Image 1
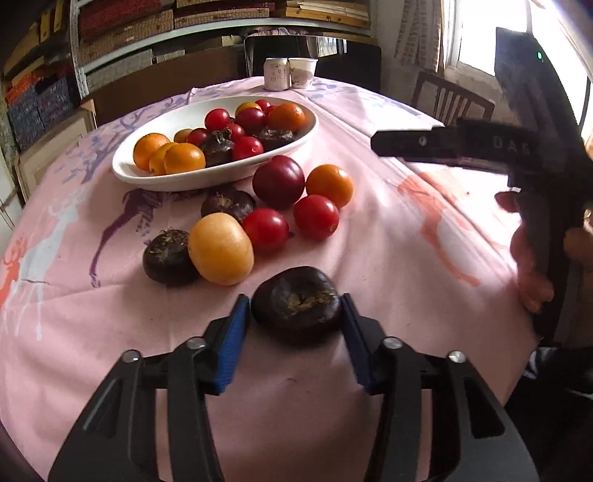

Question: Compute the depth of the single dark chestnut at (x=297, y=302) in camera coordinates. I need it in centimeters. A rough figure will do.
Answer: 11 cm

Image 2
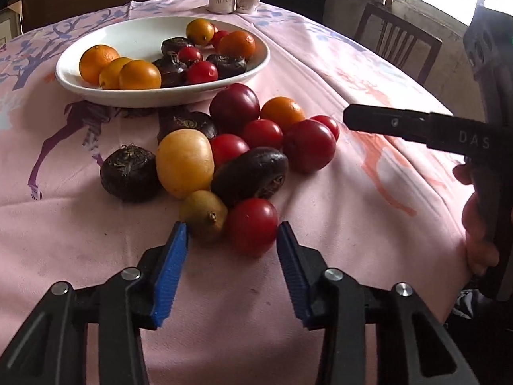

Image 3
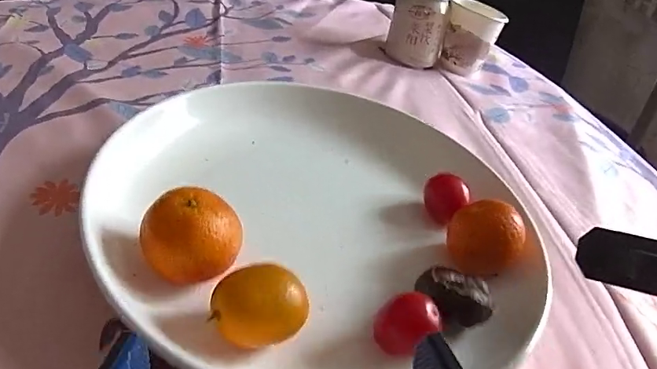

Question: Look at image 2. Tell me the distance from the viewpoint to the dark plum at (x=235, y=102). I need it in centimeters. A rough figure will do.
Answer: 18 cm

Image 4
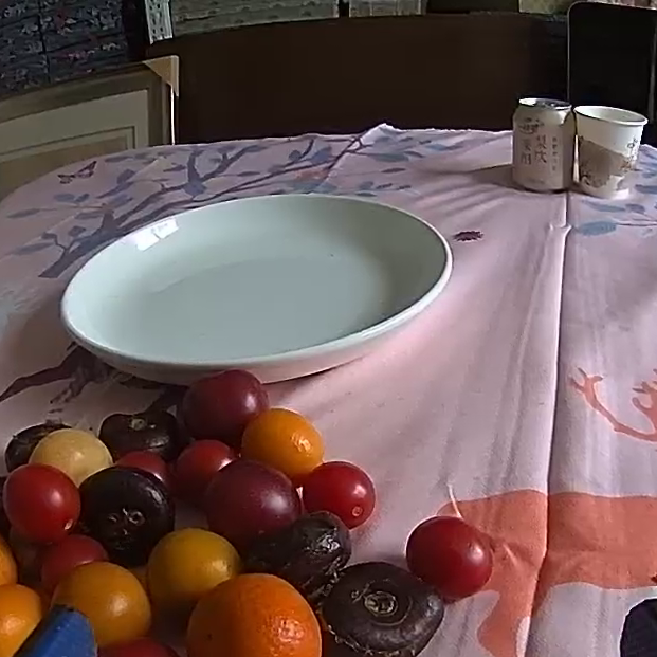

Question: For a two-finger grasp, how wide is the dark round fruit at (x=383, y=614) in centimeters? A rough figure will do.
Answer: 4 cm

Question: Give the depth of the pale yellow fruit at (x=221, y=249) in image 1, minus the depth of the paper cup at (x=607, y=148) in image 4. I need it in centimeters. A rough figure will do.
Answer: -45 cm

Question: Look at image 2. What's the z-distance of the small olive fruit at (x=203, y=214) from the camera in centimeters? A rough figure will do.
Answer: 12 cm

